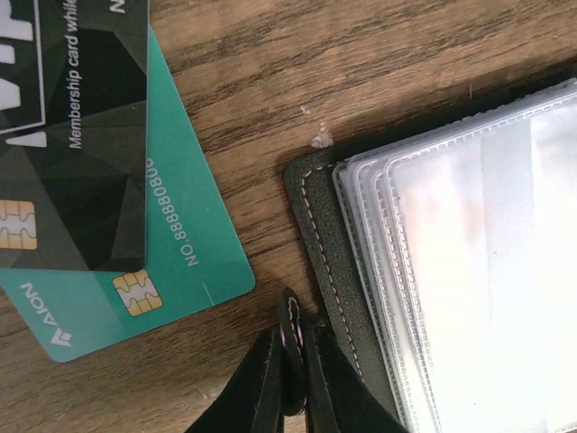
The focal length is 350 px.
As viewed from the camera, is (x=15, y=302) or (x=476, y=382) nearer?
(x=15, y=302)

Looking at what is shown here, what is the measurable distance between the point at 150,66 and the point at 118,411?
0.290ft

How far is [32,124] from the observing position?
2.82 inches

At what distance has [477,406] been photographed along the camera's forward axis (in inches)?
4.44

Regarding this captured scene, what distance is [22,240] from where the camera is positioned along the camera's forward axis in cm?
7.8

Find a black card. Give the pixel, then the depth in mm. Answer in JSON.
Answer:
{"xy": [72, 135], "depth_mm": 74}

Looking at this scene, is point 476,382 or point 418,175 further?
point 476,382

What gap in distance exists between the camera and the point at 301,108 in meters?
0.081

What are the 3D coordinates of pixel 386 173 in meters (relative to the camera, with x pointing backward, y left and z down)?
(-0.083, -0.022, -0.011)

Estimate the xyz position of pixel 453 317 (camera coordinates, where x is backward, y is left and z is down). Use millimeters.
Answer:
(-101, -46, 28)

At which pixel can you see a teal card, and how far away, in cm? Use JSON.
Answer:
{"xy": [176, 244], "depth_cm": 8.4}

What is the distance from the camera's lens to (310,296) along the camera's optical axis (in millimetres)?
94

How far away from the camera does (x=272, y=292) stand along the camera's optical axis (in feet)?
0.303

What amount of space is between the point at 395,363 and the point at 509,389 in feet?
0.144

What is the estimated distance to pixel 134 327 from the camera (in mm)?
88

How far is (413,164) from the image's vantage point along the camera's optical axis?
8.4 centimetres

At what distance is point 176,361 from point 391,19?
99 millimetres

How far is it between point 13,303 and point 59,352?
0.053 feet
